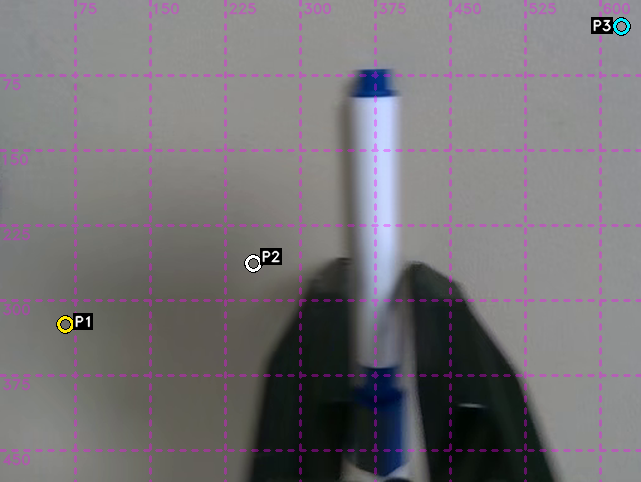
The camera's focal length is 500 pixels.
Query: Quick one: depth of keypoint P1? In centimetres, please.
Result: 15.8
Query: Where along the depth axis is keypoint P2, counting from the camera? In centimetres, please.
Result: 13.8
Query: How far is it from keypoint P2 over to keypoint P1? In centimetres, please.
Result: 6.9
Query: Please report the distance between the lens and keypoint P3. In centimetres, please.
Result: 10.3
